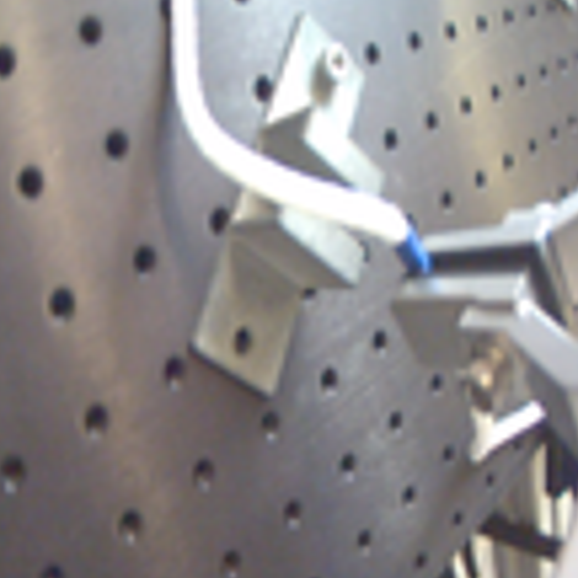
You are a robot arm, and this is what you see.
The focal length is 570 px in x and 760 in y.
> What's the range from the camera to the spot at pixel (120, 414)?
The distance from the camera to the spot at pixel (120, 414) is 5.6 in.
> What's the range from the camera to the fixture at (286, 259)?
The distance from the camera to the fixture at (286, 259) is 6.1 in.
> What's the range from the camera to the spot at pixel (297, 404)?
The distance from the camera to the spot at pixel (297, 404) is 6.9 in.
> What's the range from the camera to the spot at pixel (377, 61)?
The distance from the camera to the spot at pixel (377, 61) is 7.7 in.
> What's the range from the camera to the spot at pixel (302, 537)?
The distance from the camera to the spot at pixel (302, 537) is 6.9 in.
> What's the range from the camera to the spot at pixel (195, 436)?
The distance from the camera to the spot at pixel (195, 436) is 6.1 in.
